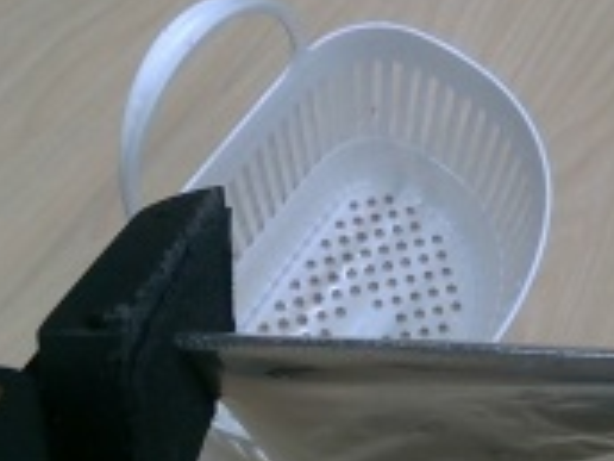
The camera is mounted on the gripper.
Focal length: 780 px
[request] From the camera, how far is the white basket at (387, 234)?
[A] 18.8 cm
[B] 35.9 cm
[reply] B
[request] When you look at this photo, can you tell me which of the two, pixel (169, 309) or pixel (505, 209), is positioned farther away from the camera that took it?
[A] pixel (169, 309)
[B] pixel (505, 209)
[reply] B
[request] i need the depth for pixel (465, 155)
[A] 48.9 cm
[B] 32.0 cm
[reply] B
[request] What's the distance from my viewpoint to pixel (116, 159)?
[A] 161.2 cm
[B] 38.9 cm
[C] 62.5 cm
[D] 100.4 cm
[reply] B
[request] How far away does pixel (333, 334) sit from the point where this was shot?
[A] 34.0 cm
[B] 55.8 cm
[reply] A
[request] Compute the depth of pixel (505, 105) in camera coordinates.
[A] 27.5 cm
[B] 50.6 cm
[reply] A
